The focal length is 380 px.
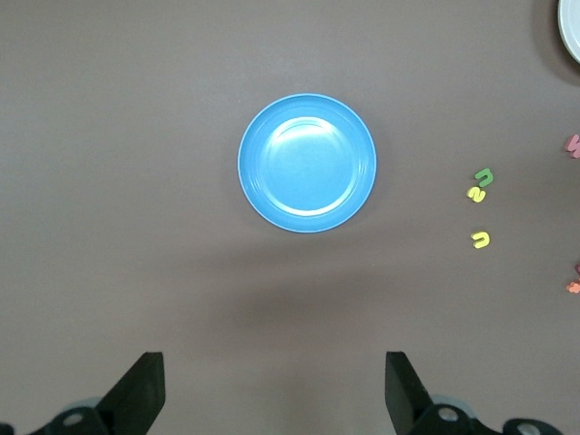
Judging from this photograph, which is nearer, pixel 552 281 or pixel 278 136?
pixel 278 136

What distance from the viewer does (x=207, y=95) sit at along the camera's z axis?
0.544 m

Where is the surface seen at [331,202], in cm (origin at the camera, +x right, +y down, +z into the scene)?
(6.2, -2.2, 56.1)

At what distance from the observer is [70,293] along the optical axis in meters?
0.595

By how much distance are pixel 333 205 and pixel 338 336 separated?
0.704 feet

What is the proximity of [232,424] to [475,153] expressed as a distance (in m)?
0.589

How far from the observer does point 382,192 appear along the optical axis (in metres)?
0.565

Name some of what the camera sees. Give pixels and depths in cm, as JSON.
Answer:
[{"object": "blue plate", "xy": [306, 164], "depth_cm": 55.5}]

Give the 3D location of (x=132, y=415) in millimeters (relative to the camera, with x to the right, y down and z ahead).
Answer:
(-52, 65, 123)

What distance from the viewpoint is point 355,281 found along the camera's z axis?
0.588m

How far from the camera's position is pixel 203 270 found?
23.11 inches

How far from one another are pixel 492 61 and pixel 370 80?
17.8cm

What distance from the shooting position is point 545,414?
62.5 centimetres

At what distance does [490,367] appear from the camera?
611 mm

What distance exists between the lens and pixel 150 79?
541 millimetres

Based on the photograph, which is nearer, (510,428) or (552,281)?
(510,428)

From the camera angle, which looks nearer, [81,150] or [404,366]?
[404,366]

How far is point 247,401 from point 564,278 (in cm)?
55.3
